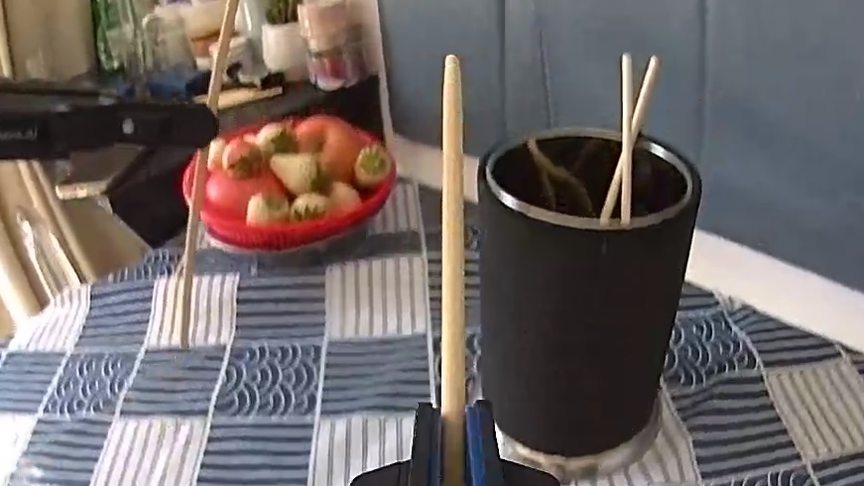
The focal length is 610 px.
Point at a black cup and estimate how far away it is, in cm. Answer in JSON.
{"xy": [581, 305], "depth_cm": 26.3}
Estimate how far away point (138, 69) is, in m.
0.832
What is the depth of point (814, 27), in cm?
34.9
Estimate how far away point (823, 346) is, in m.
0.380
